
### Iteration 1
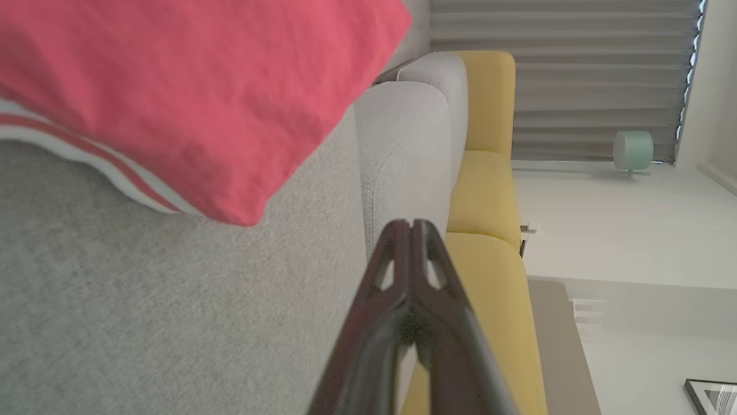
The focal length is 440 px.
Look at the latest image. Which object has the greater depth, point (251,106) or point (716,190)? Point (716,190) sits farther back.

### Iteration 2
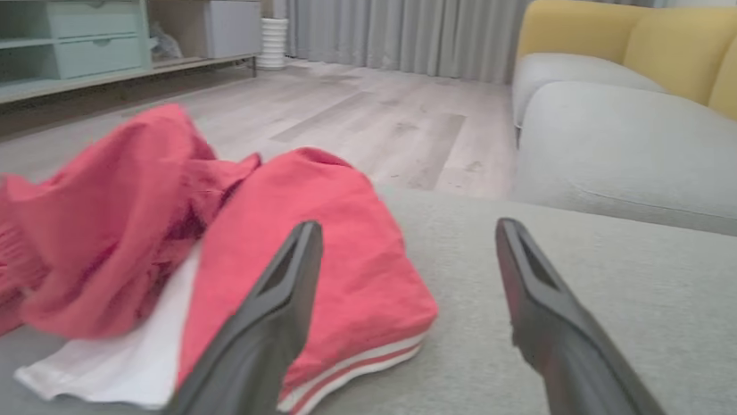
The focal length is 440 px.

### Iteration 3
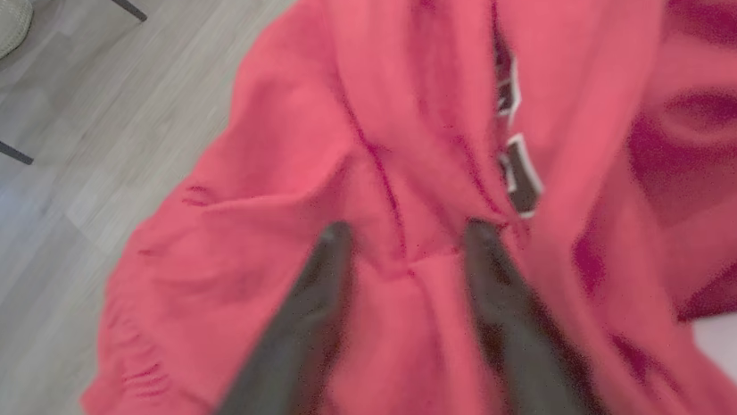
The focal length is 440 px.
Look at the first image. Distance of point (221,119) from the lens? Its depth is about 12 centimetres.
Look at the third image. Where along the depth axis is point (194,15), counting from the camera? Maybe 106 centimetres.

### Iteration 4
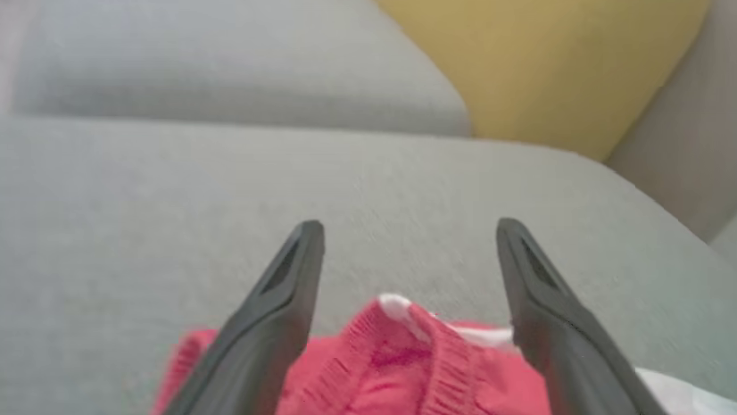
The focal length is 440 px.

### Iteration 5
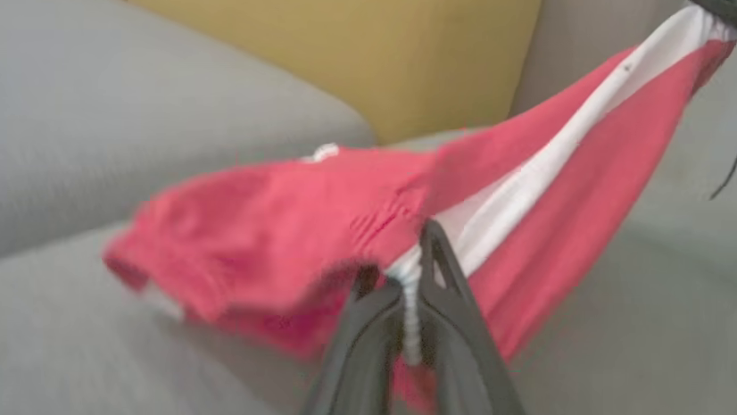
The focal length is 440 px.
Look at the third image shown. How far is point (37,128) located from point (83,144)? ~25 centimetres
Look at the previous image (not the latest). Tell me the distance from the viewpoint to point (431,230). Roughly 31 centimetres.
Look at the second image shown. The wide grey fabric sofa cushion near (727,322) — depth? About 27 centimetres from the camera.
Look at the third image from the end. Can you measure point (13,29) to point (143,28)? Approximately 61 centimetres.
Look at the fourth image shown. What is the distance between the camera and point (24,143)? 26 centimetres or so.
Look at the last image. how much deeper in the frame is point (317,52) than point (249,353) My estimate is 57 centimetres.
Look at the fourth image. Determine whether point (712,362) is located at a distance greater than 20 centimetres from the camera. yes
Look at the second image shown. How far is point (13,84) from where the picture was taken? Depth: 165 centimetres.
